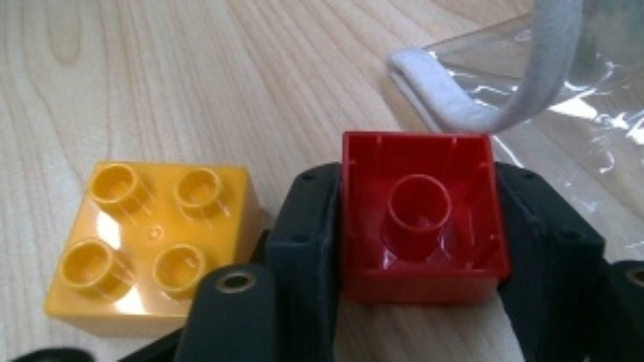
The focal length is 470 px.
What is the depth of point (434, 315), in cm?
10.4
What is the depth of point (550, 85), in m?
0.086
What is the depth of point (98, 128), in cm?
12.3
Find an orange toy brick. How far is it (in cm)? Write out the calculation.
Location: (166, 227)
Edge pixels: (150, 334), (156, 164)
Size in the image = sqrt((156 - 150)^2 + (334 - 164)^2) = 170 px
Real size ≈ 3.3 cm
Depth = focal length * real size / size in the image = 470 * 3.3 / 170 = 9.1 cm
